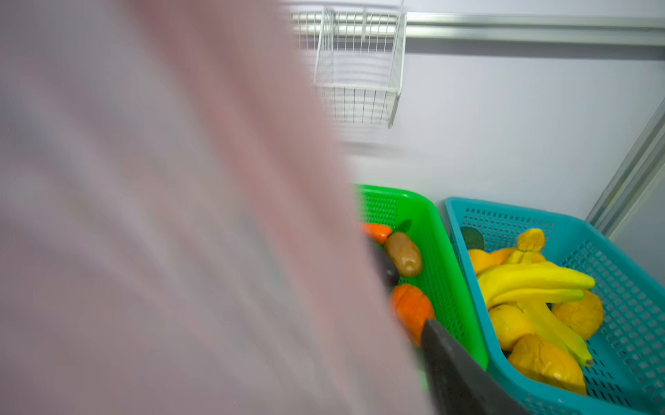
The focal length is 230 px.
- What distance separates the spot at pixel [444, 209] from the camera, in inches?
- 21.0 in.
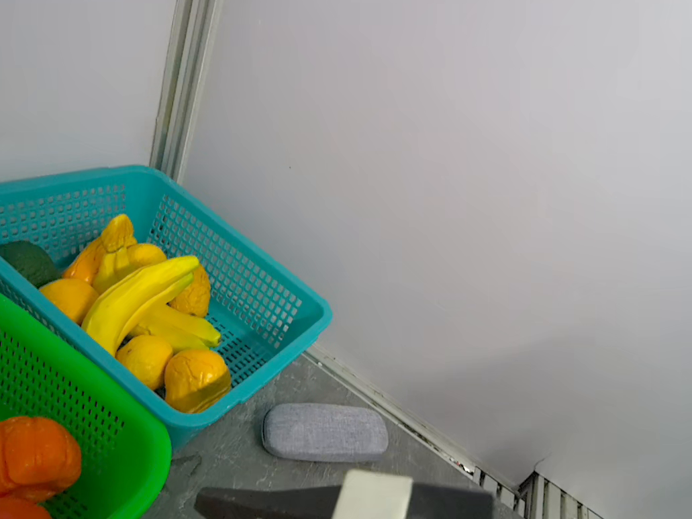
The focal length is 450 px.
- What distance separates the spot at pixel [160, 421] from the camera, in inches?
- 15.6 in.
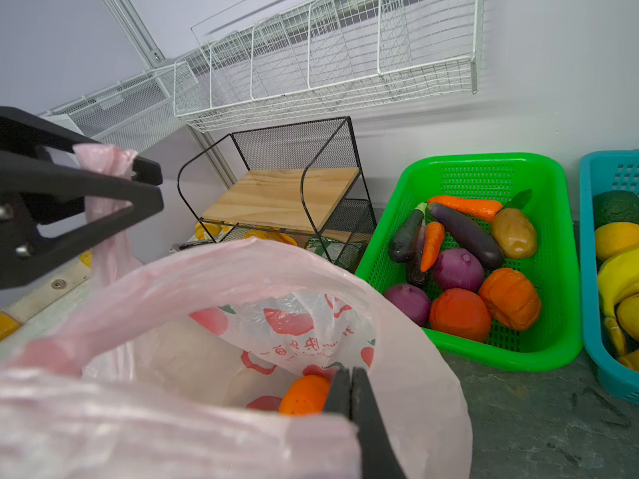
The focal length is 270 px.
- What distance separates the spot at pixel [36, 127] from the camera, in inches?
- 7.2 in.
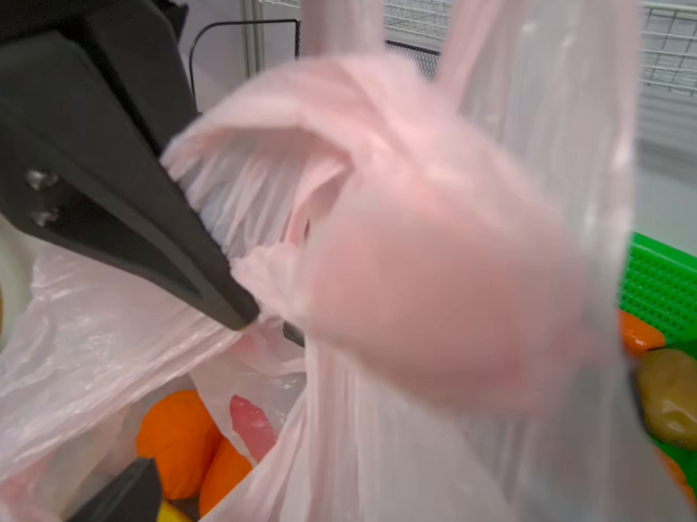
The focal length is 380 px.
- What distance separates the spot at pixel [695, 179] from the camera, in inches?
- 15.9 in.
